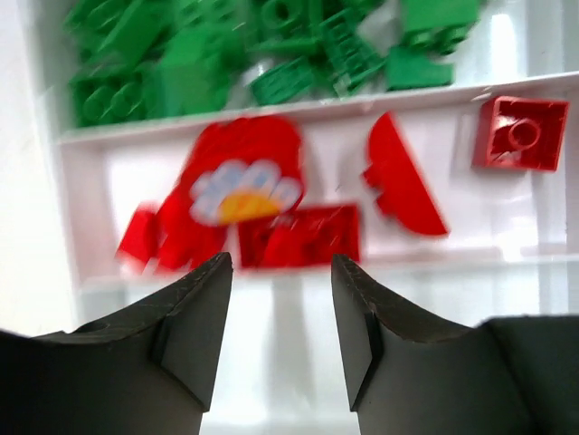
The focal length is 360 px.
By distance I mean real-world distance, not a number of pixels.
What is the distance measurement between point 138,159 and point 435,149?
0.560ft

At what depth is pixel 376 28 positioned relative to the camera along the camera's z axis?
18.3 cm

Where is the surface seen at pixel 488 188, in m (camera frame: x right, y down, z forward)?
(0.105, -0.018, 0.188)

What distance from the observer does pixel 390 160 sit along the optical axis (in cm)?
16.2

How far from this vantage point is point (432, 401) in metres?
0.05

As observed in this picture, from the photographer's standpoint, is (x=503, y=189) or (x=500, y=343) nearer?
(x=500, y=343)

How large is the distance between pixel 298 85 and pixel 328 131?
0.106 feet

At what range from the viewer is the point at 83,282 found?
19.2 centimetres

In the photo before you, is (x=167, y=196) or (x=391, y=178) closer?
(x=391, y=178)

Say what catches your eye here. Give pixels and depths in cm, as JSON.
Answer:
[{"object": "thin wall", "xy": [272, 109], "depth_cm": 16.9}]

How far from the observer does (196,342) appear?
0.10 m

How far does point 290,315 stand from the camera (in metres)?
0.21

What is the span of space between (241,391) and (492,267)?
16.6cm

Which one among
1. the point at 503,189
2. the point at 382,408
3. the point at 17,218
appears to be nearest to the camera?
the point at 382,408

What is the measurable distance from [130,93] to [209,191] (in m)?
0.07

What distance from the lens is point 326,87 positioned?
175 millimetres

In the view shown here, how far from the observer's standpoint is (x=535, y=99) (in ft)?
0.54

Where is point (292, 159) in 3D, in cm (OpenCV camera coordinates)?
(0.0, -2.8, 15.9)
